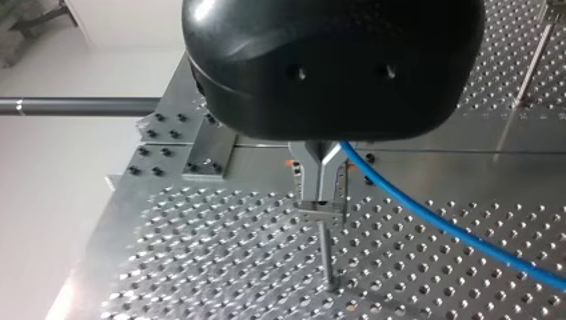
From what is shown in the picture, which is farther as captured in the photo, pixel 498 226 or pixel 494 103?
pixel 494 103

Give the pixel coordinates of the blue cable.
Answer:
(434, 220)

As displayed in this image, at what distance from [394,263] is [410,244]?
0.025 metres

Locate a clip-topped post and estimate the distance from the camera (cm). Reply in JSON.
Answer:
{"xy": [326, 256], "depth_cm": 32.1}

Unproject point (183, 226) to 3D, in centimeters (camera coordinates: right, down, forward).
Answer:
(-10.8, 5.6, 42.1)

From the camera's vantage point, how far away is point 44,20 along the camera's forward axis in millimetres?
2090

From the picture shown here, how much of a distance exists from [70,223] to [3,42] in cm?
119.5

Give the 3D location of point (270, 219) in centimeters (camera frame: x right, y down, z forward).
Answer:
(-1.8, 4.8, 41.3)

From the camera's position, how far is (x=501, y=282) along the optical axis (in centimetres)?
34.3

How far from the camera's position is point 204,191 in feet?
1.465

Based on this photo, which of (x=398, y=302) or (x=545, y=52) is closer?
(x=398, y=302)

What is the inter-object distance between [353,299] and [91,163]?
1426 mm

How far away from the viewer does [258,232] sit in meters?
0.405

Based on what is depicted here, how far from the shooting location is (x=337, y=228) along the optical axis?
395 millimetres

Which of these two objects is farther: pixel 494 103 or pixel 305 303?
pixel 494 103

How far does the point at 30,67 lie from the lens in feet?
6.443

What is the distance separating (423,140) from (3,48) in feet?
7.317

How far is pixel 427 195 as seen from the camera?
1.335 feet

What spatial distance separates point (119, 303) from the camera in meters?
0.375
